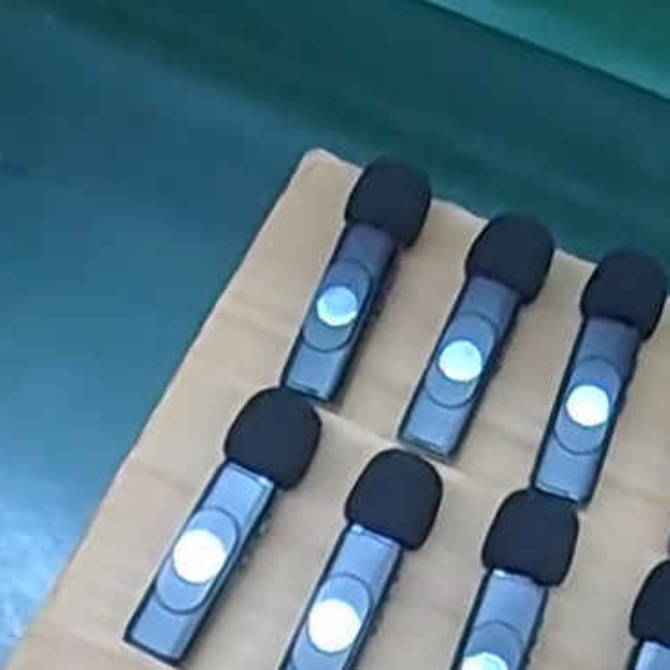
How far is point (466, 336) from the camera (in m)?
0.282
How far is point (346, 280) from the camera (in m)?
0.284
